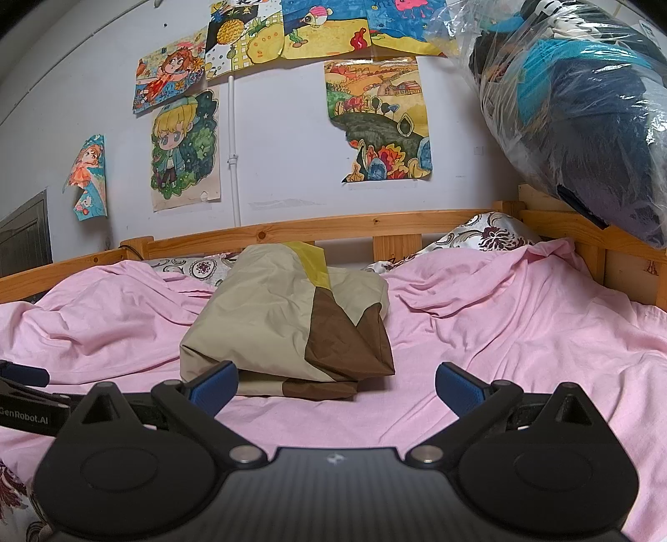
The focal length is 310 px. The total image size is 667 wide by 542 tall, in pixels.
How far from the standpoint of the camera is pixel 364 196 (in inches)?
30.22

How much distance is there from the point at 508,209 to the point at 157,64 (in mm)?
1181

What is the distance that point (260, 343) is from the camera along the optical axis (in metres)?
0.339

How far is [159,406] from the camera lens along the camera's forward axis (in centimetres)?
7.1

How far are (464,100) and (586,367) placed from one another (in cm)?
74.3

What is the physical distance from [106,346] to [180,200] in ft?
1.797

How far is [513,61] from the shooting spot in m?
0.373

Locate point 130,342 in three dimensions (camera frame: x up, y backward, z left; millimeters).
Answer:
(-92, -450, 365)

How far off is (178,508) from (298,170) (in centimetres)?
81.6

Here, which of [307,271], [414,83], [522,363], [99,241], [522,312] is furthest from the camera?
[99,241]

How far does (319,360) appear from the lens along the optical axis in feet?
1.117

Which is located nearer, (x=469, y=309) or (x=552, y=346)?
(x=552, y=346)

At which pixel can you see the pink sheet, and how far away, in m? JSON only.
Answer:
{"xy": [521, 333], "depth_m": 0.339}

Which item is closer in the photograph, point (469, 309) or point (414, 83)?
point (469, 309)

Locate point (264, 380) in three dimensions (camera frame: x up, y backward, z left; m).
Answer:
(-0.109, -0.353, 0.087)

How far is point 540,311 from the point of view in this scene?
0.358 meters

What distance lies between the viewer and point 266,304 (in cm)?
40.1

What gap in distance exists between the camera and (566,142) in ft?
0.939

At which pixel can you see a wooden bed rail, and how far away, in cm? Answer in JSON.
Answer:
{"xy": [333, 227], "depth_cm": 72.4}
